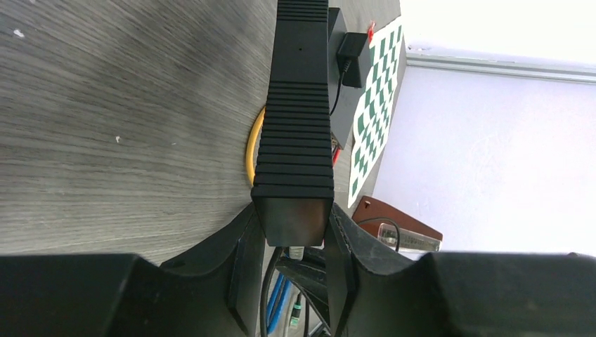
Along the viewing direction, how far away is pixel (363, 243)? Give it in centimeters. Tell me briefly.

The depth of pixel (363, 243) is 8.8 cm.

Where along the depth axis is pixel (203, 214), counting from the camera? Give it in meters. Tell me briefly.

Pixel (203, 214) appears at a camera distance of 0.225 m.

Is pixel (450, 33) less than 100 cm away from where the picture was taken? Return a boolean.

true

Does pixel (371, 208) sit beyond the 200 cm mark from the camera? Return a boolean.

false

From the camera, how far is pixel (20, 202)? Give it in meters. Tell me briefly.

From the viewpoint of this photo, pixel (20, 202) is 0.121 m away.

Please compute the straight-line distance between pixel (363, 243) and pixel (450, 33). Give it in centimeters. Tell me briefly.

The vector from pixel (363, 243) to pixel (450, 33) has a length of 80.2 cm.

